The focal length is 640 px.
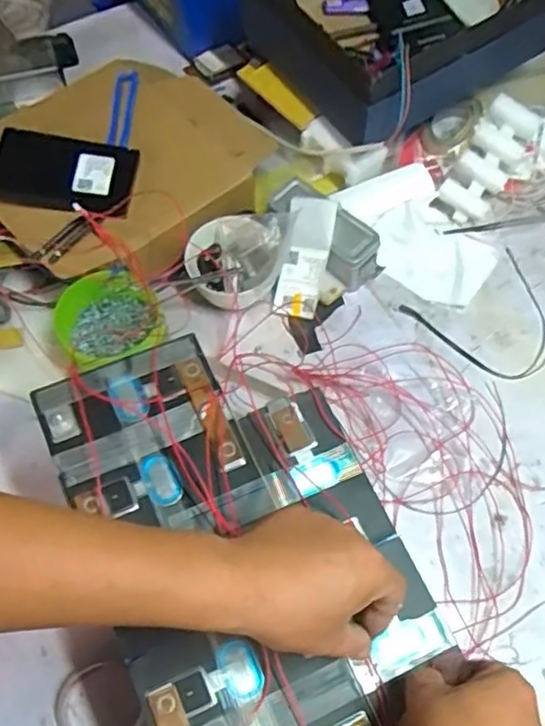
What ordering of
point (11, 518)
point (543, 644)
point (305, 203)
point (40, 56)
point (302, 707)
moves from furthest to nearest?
point (40, 56) > point (305, 203) > point (543, 644) > point (302, 707) > point (11, 518)

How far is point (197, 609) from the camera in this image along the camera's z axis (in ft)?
1.121

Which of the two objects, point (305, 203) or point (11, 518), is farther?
point (305, 203)

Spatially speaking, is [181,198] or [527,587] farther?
[181,198]

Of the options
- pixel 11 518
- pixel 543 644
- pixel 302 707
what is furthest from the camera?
pixel 543 644

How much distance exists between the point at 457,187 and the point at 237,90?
37.7cm

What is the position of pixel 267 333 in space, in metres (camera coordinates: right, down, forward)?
(-0.005, -0.035, 0.841)

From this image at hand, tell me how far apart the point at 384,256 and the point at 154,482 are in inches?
18.65

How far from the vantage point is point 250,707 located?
426 millimetres

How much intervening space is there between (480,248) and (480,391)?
21.3cm

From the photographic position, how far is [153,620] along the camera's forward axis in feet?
1.109

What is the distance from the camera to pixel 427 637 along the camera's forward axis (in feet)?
1.472

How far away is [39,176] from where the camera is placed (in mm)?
848

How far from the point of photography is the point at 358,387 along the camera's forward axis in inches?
30.02

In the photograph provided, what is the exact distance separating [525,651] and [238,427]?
388 mm

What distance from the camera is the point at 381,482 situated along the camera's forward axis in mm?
706

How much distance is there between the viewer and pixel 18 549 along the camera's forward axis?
12.66 inches

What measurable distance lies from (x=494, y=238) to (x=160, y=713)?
0.721 metres

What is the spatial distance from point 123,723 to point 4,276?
1.826 ft

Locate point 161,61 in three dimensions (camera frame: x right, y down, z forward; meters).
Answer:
(-0.166, -0.456, 1.087)

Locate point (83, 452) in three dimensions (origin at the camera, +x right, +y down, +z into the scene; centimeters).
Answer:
(-15.5, 7.6, 53.5)

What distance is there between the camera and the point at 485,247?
2.847 ft

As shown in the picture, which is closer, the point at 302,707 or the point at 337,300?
the point at 302,707
